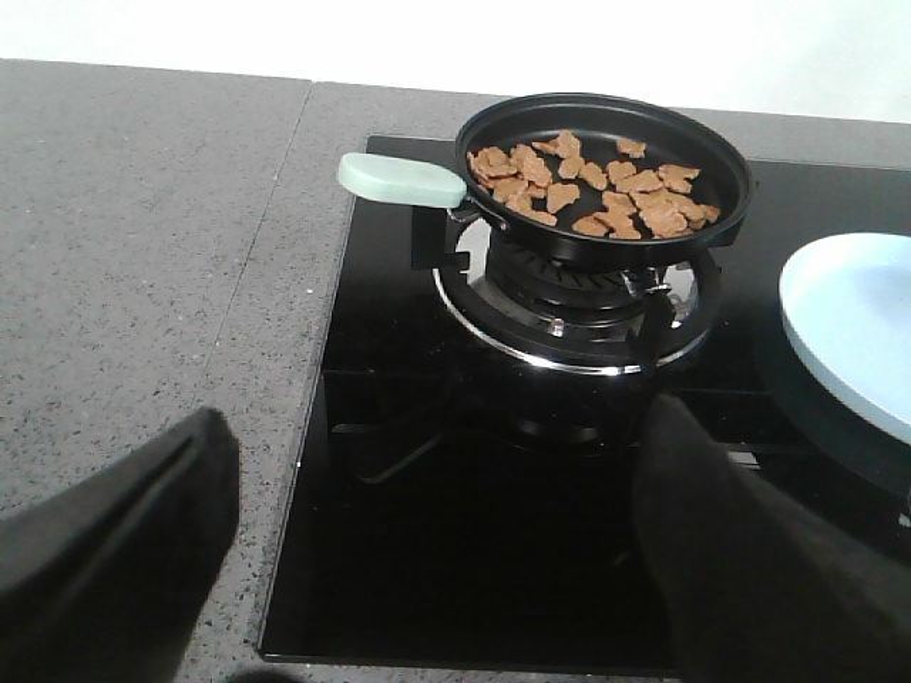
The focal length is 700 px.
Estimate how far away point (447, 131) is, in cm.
59.6
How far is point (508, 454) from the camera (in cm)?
34.2
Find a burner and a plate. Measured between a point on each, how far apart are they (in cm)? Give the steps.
Burner: at (551, 316), depth ≈ 39.9 cm
Plate: at (846, 283), depth ≈ 44.7 cm
Offset across the image ≈ 19.4 cm
Depth offset = 44.7 − 39.9 = 4.8 cm
Total distance = √(offset across the image² + depth offset²) = √(19.4² + 4.8²) = 20.0 cm
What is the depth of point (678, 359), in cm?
39.9
